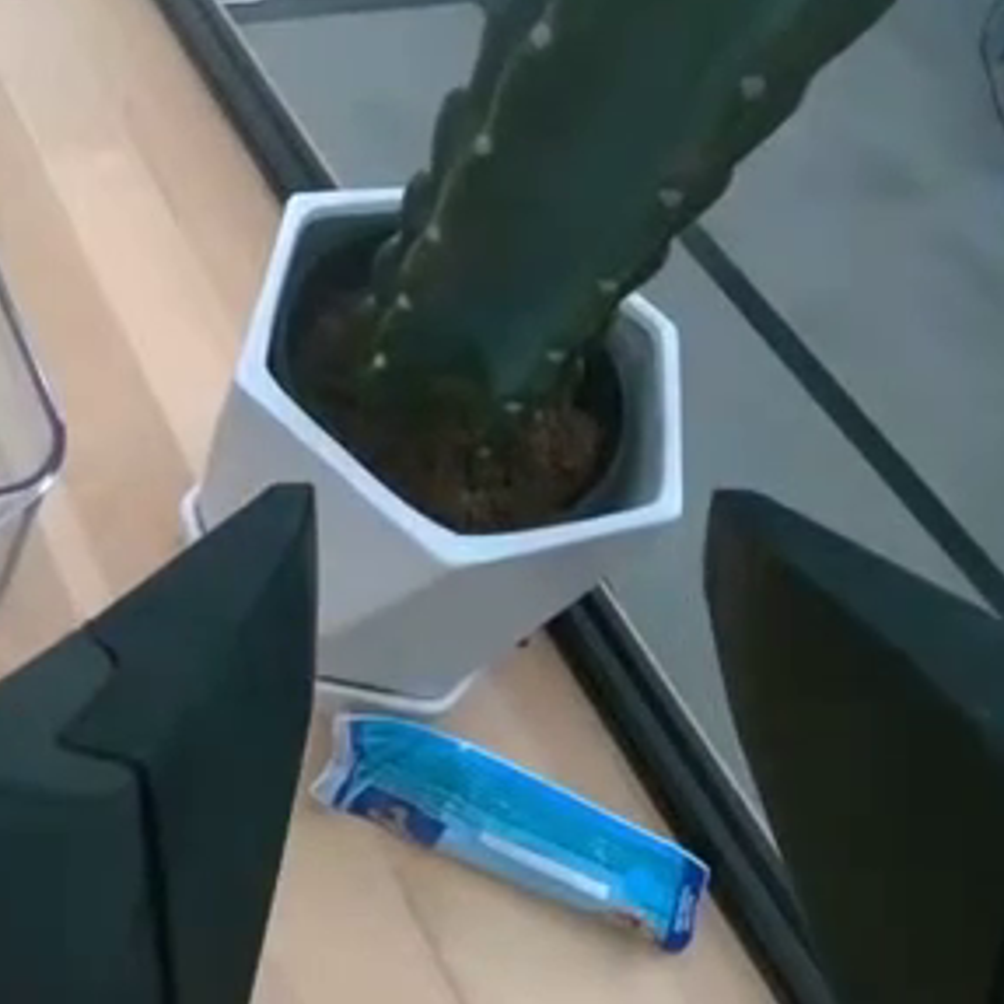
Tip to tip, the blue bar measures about 13.1 cm.
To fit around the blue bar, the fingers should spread 3.5 cm.
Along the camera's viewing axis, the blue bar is 36.2 cm out.
